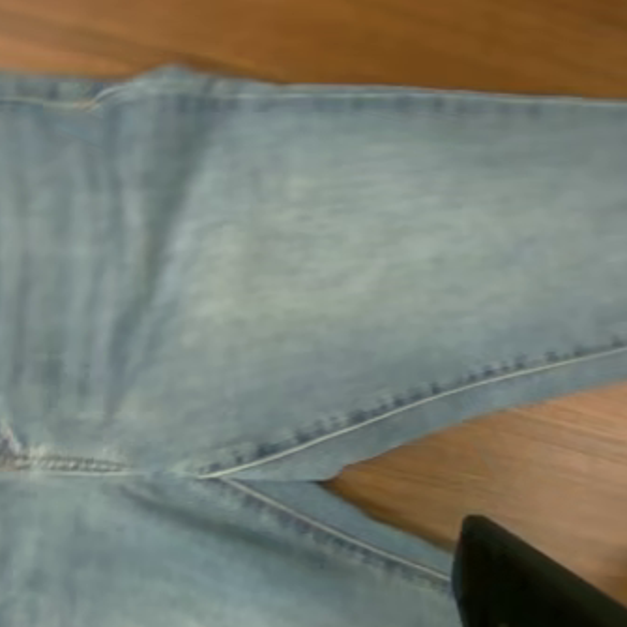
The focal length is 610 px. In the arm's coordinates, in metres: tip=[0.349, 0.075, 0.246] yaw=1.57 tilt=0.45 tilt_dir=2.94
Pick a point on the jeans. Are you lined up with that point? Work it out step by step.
Jeans: pixel (62, 307)
Spot straight below the gripper: (178, 383)
Error right in the image ≈ -0.066 m
Error up in the image ≈ 0.043 m
Image right, in the arm's axes = (cos(yaw), sin(yaw)) = (cos(1.57), sin(1.57)) = (0.001, 1.000)
Image up, in the arm's axes = (-sin(yaw), cos(yaw)) = (-1.000, 0.001)
Move = error right * image right + error up * image up = -0.066 * (0.001, 1.000) + 0.043 * (-1.000, 0.001) = (-0.043, -0.066) m
New position = tip + move = (0.349, 0.075) + (-0.043, -0.066) = (0.306, 0.009) m
Distance to move = sqrt((-0.043)^2 + (-0.066)^2) = 0.079 m
Lined up (within 0.02 m)? 0.079 >= 0.02, so no
